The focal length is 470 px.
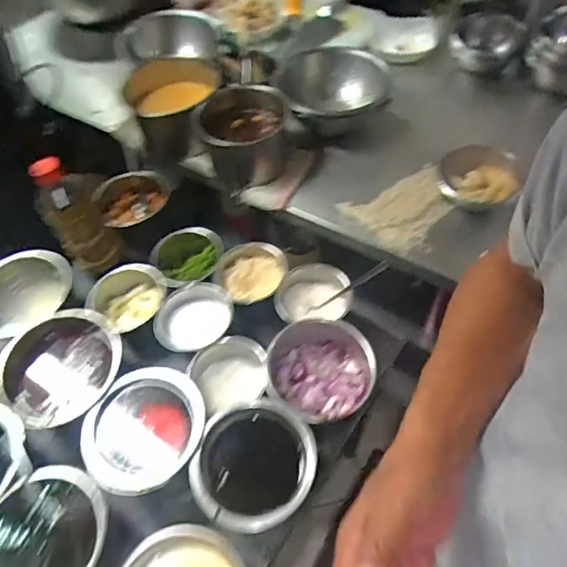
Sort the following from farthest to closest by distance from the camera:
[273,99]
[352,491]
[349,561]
[352,491]
[273,99]
[349,561]

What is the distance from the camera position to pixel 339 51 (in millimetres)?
1037

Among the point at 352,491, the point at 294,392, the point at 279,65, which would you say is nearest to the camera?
the point at 294,392

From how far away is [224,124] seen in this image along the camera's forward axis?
0.94 m

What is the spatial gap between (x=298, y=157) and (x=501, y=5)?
5.653 ft

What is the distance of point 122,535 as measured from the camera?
0.63 meters

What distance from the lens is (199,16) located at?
1.16m

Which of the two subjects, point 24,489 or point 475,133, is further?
point 475,133

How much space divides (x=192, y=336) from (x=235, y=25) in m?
0.82

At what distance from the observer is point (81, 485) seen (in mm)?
610

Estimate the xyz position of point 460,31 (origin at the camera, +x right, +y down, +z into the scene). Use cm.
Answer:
(38.4, -54.5, 102.5)

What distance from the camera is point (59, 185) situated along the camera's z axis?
742 mm

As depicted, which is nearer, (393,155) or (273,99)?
(273,99)

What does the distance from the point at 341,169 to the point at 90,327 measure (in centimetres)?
57.9

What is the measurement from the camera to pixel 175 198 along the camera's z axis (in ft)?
3.24

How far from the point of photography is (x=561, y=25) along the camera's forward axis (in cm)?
95.5

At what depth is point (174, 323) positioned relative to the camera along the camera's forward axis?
80.4cm

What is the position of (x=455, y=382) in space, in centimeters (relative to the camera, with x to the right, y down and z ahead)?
(14.4, 8.3, 39.5)

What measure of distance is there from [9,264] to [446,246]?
2.387ft

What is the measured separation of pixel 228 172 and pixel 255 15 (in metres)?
0.46

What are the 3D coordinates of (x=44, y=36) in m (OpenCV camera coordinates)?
(-0.702, -0.726, 1.390)

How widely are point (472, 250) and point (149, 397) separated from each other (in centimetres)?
56.8
